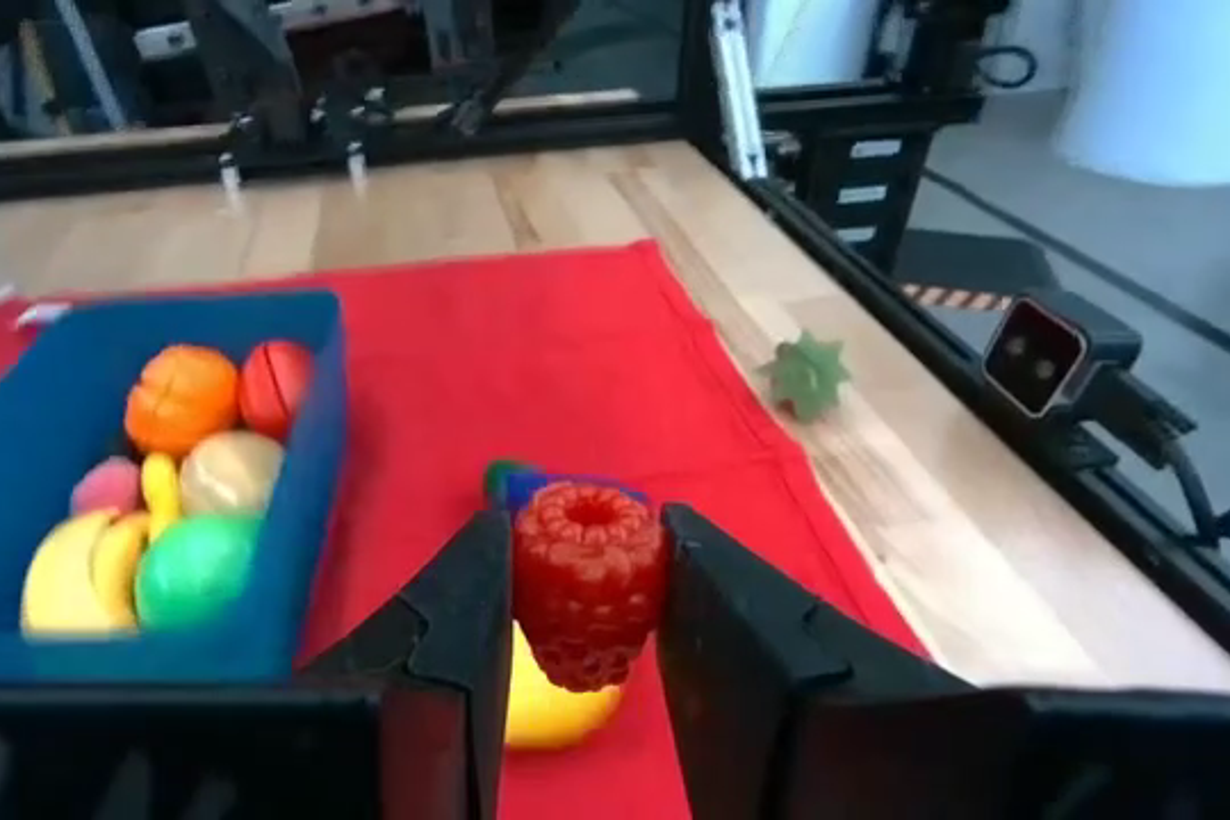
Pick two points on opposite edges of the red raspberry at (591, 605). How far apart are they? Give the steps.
True size ≈ 2.5 cm
Opposite edges: (591, 486), (591, 689)
Size in the image = 689 - 486 = 203 px
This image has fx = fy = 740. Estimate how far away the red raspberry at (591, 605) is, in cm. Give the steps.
Distance from the camera = focal length * true size / size in the image = 740 * 2.5 / 203 = 9.1 cm
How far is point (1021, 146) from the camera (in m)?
3.05
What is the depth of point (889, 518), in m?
0.30
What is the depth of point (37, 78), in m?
2.08
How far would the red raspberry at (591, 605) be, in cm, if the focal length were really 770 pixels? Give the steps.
Distance from the camera = focal length * true size / size in the image = 770 * 2.5 / 203 = 9.5 cm
